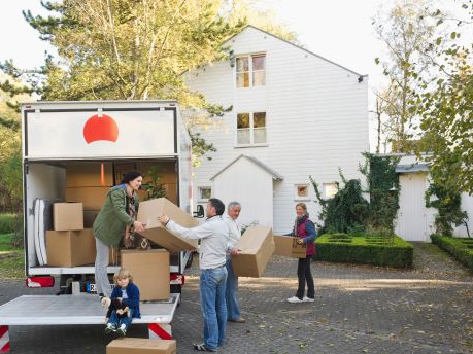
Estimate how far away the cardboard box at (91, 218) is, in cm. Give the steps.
Edges: (90, 209), (90, 228)
Physical span ≈ 31.4 cm
Span in the image = 228 - 209 = 19 px
Focal length ≈ 490 px
Depth = focal length * physical span / span in the image = 490 * 31.4 / 19 = 809.8 cm
